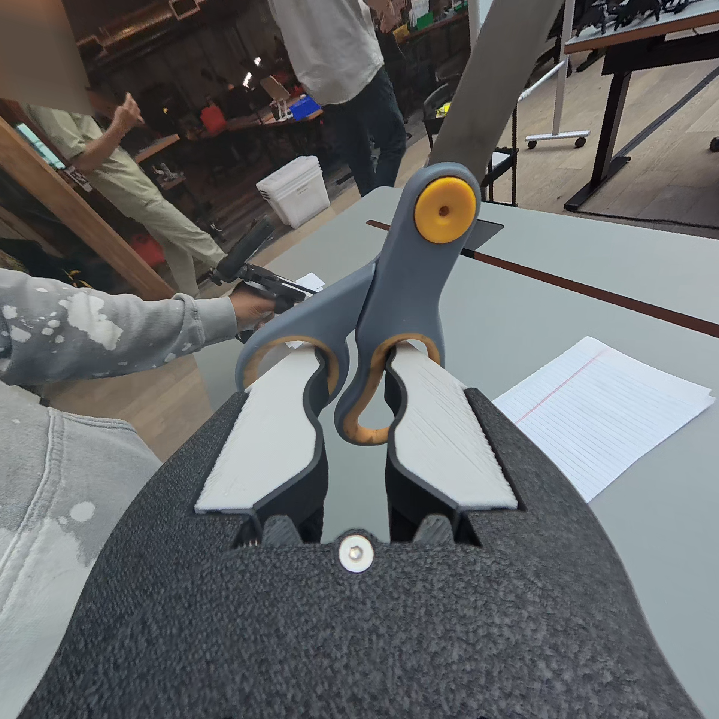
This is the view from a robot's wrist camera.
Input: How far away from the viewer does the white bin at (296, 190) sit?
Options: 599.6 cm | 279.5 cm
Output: 279.5 cm
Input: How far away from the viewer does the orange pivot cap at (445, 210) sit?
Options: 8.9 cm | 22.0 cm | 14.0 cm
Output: 8.9 cm
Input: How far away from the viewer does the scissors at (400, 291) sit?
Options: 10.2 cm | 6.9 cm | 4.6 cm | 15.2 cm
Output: 10.2 cm
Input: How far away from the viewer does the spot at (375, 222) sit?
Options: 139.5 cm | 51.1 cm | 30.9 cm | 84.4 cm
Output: 84.4 cm
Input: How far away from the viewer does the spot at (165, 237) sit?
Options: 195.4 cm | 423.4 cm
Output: 195.4 cm
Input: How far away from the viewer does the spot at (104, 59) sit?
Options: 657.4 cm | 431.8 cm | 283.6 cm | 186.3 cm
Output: 431.8 cm
